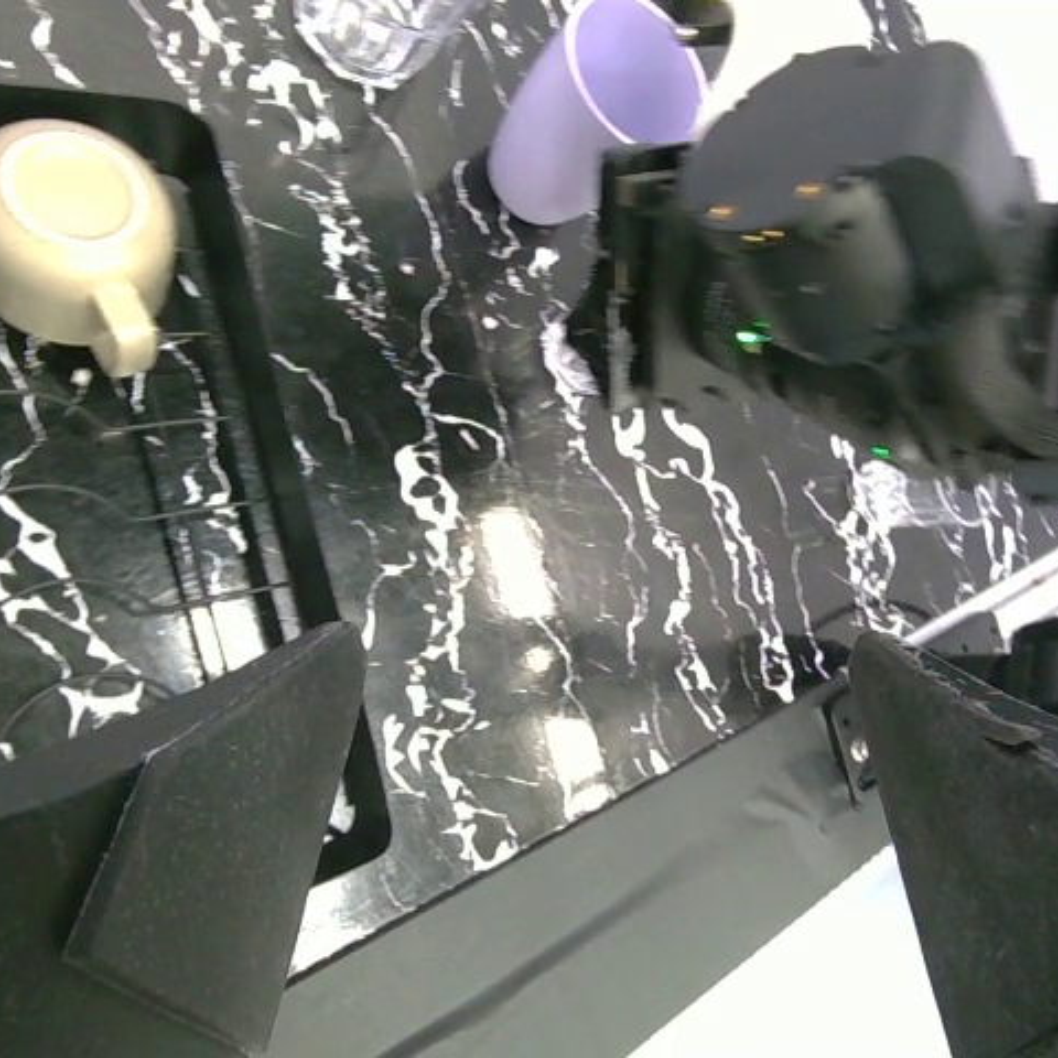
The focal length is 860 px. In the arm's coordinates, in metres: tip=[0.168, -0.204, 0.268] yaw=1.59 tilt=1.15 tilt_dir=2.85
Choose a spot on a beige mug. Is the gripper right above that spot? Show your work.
Beige mug: pixel (65, 219)
Where the gripper would land: (257, 675)
Gap right in the picture ~ -0.089 m
Gap up in the picture ~ 0.139 m
Picture right, in the arm's axes = (cos(yaw), sin(yaw)) = (cos(1.59), sin(1.59)) = (-0.019, 1.000)
Picture up, in the arm's axes = (-sin(yaw), cos(yaw)) = (-1.000, -0.019)
Move = gap right * picture right + gap up * picture up = -0.089 * (-0.019, 1.000) + 0.139 * (-1.000, -0.019) = (-0.137, -0.092) m
Target = tip + move = (0.168, -0.204) + (-0.137, -0.092) = (0.031, -0.296) m
Length of the move = sqrt((-0.137)**2 + (-0.092)**2) = 0.165 m
Lined up (within 0.02 m)? 0.165 >= 0.02, so no
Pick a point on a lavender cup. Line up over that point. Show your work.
Lavender cup: pixel (611, 82)
Where the gripper would land: (257, 675)
Gap right in the picture ~ 0.129 m
Gap up in the picture ~ 0.300 m
Picture right, in the arm's axes = (cos(yaw), sin(yaw)) = (cos(1.59), sin(1.59)) = (-0.019, 1.000)
Picture up, in the arm's axes = (-sin(yaw), cos(yaw)) = (-1.000, -0.019)
Move = gap right * picture right + gap up * picture up = 0.129 * (-0.019, 1.000) + 0.300 * (-1.000, -0.019) = (-0.302, 0.123) m
Target = tip + move = (0.168, -0.204) + (-0.302, 0.123) = (-0.134, -0.081) m
Length of the move = sqrt((-0.302)**2 + 0.123**2) = 0.326 m
Lined up to begin with (within 0.02 m)? 0.326 >= 0.02, so no
